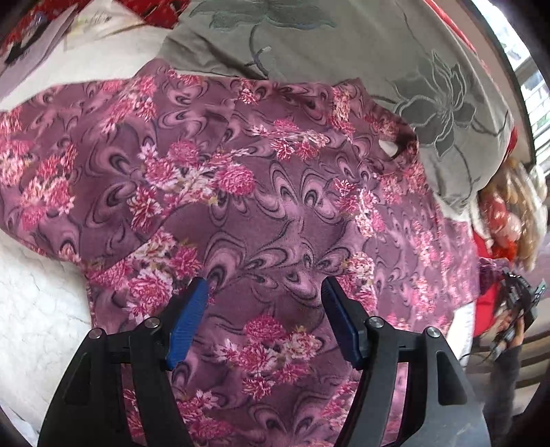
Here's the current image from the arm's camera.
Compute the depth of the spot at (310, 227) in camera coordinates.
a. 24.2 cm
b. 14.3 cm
b
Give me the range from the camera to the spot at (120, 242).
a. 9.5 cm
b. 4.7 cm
a
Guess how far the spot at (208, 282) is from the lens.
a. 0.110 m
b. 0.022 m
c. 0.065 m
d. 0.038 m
a
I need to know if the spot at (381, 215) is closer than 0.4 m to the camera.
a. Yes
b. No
a
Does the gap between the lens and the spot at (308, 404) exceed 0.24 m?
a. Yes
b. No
b
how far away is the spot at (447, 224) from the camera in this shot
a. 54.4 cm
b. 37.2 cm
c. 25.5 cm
c
